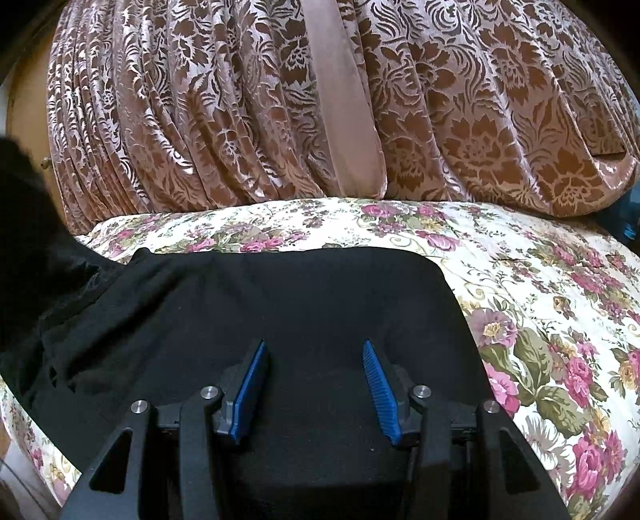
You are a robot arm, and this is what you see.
[request] How much is the distance from the pants near (280,304) to the brown curtain near (240,100)?
[reply] 51.2 cm
[request] How much is the distance from the spot at (501,367) to the spot at (439,211)?
[reply] 35.5 cm
[request] How much is the distance from the spot at (520,241) to the spot at (417,159)?
[reply] 28.0 cm
[request] How much is the distance from the spot at (292,216) to the spot at (121,199)?
[reply] 59.3 cm
[request] Depth to the brown curtain near (240,100), please.
[reply] 42.1 cm
[request] Distance from camera to the pants near (280,304): does it exceed 20 cm? Reply YES or NO.
[reply] NO
